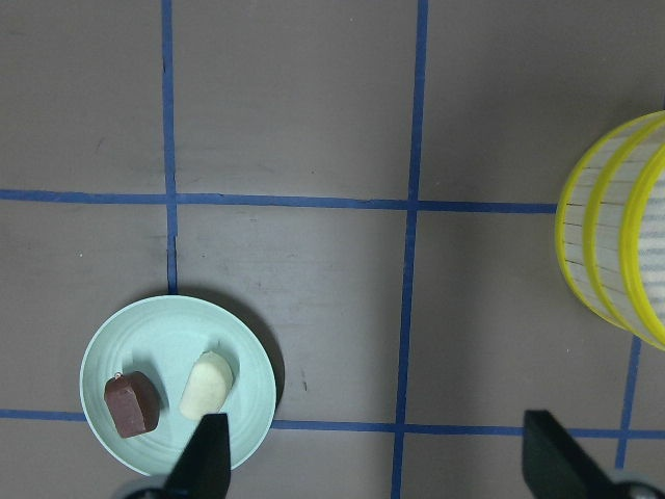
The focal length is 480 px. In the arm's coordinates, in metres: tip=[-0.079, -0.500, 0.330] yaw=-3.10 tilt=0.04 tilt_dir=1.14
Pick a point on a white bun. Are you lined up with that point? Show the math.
White bun: pixel (206, 384)
Where the gripper would land: (354, 261)
Gap right in the image ≈ -0.144 m
Gap up in the image ≈ -0.113 m
Image right, in the arm's axes = (cos(yaw), sin(yaw)) = (cos(-3.10), sin(-3.10)) = (-0.999, -0.042)
Image up, in the arm's axes = (-sin(yaw), cos(yaw)) = (0.042, -0.999)
Move = gap right * image right + gap up * image up = -0.144 * (-0.999, -0.042) + (-0.113) * (0.042, -0.999) = (0.139, 0.119) m
New position = tip + move = (-0.079, -0.500) + (0.139, 0.119) = (0.060, -0.381) m
Distance to move = sqrt(0.139^2 + 0.119^2) = 0.183 m
Lined up (within 0.02 m)? 0.183 >= 0.02, so no
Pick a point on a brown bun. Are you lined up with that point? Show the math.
Brown bun: pixel (131, 403)
Where the gripper would land: (354, 261)
Gap right in the image ≈ -0.217 m
Gap up in the image ≈ -0.131 m
Image right, in the arm's axes = (cos(yaw), sin(yaw)) = (cos(-3.10), sin(-3.10)) = (-0.999, -0.042)
Image up, in the arm's axes = (-sin(yaw), cos(yaw)) = (0.042, -0.999)
Move = gap right * image right + gap up * image up = -0.217 * (-0.999, -0.042) + (-0.131) * (0.042, -0.999) = (0.211, 0.140) m
New position = tip + move = (-0.079, -0.500) + (0.211, 0.140) = (0.132, -0.360) m
Distance to move = sqrt(0.211^2 + 0.140^2) = 0.253 m
Lined up (within 0.02 m)? 0.253 >= 0.02, so no
